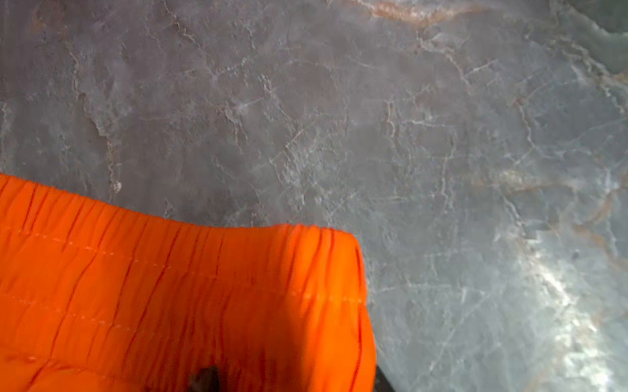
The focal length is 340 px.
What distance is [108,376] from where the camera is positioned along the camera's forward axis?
0.344 ft

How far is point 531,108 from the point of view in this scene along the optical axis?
11.8 centimetres

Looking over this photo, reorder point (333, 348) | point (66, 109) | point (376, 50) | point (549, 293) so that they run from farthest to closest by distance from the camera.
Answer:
point (66, 109), point (376, 50), point (549, 293), point (333, 348)

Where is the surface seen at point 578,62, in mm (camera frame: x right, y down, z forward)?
(86, -41, 119)

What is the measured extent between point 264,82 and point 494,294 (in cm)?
10.9

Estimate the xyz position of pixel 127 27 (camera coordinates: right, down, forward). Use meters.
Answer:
(-0.096, -0.081, 0.169)

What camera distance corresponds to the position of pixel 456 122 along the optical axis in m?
0.121

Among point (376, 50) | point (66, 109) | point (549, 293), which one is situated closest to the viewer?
point (549, 293)

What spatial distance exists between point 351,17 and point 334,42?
0.041 ft

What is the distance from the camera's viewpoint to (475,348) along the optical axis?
0.102m

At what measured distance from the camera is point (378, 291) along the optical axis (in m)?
0.111

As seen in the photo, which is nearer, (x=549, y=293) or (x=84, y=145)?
(x=549, y=293)

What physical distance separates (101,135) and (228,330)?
0.112 meters

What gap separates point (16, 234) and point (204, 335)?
7.3 cm

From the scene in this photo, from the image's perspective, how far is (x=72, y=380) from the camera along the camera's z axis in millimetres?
104

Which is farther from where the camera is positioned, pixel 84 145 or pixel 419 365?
pixel 84 145

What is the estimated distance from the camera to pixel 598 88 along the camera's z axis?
0.378 feet

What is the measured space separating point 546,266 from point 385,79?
77mm

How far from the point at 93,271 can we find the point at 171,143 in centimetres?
5.7

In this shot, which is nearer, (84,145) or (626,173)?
(626,173)

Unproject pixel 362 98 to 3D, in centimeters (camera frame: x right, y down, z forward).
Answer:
(1.8, -3.5, 13.1)

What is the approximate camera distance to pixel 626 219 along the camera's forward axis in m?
0.104

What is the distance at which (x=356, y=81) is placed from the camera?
133 mm
